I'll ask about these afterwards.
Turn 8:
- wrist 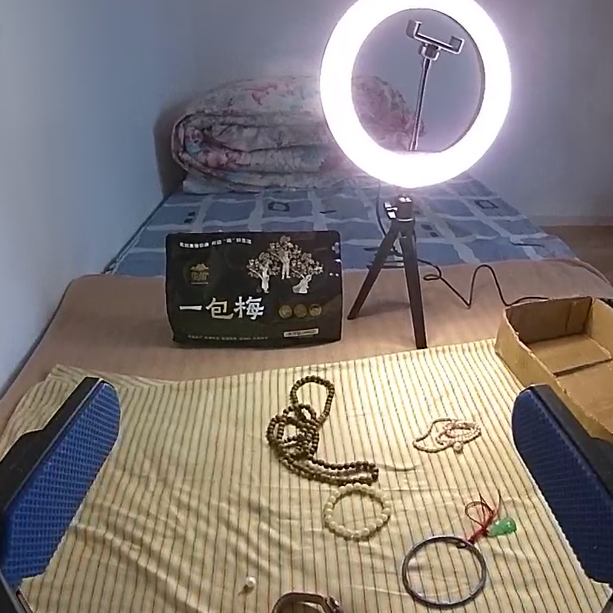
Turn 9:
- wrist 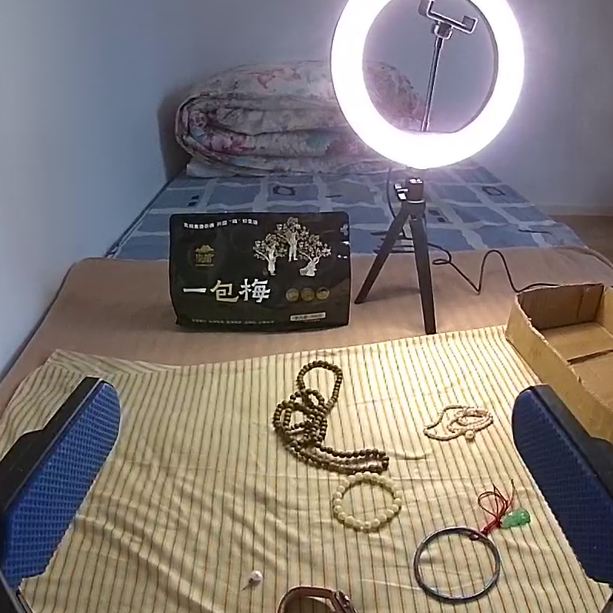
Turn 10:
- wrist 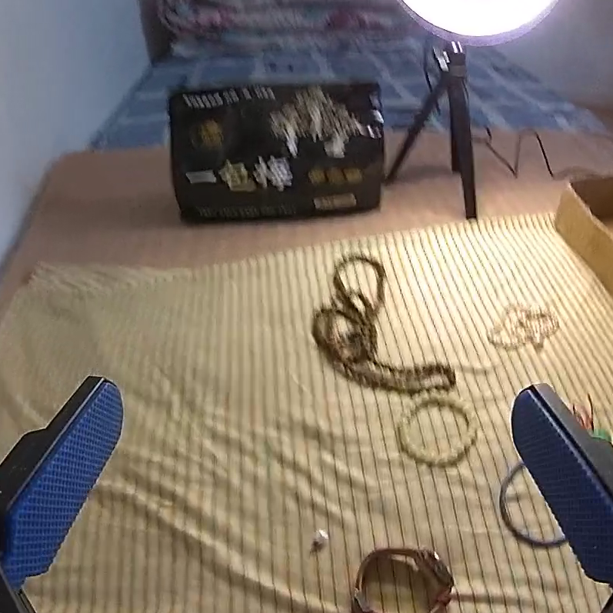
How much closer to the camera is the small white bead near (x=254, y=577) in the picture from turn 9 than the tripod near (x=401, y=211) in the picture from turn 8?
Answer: 32.1 cm.
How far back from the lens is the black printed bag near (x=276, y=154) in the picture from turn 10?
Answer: 50.5 cm.
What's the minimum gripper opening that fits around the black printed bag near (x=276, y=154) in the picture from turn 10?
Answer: 14.9 cm.
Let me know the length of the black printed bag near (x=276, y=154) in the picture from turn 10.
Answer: 23.5 cm.
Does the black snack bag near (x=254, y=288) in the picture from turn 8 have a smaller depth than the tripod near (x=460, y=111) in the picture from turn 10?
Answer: No.
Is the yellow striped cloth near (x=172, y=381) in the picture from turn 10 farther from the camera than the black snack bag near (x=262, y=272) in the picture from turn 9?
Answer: No.
